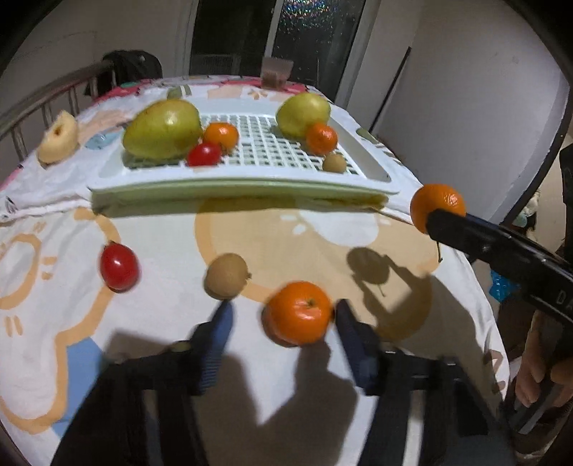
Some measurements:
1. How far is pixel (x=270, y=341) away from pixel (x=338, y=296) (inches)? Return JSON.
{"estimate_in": 2.3}
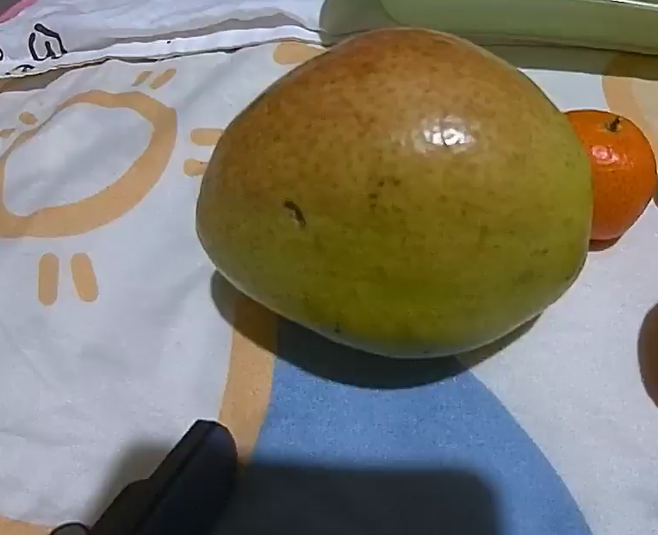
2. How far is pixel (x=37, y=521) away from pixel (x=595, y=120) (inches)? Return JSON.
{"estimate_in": 6.8}
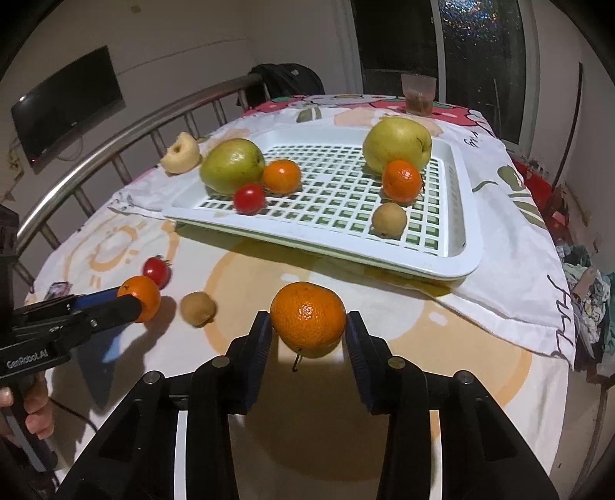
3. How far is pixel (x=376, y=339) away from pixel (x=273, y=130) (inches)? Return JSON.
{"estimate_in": 15.1}
